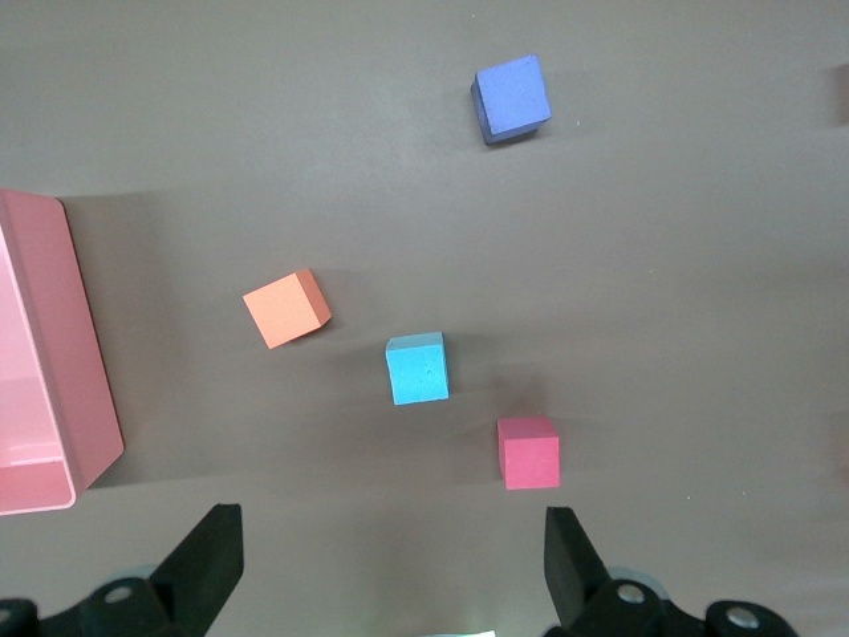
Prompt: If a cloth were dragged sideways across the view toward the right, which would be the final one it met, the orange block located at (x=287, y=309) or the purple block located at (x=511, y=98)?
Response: The purple block

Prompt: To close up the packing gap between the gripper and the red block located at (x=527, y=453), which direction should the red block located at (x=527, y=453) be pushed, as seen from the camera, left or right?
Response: Left

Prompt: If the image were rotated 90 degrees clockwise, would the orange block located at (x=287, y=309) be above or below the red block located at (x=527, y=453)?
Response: Above

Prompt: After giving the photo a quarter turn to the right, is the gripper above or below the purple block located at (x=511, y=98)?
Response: Above

